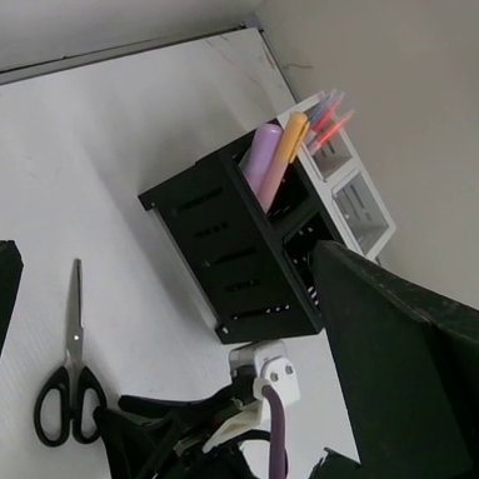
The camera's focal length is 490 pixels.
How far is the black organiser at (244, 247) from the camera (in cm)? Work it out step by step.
Physical size ≈ 18.7 cm
Opposite edges: (206, 157), (308, 334)
Size in the image = sqrt((308 - 206)^2 + (334 - 157)^2) = 204 px
Depth = focal length * physical size / size in the image = 490 * 18.7 / 204 = 44.9 cm
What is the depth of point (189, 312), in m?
0.519
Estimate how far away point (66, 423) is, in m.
0.403
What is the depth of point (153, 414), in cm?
40.7
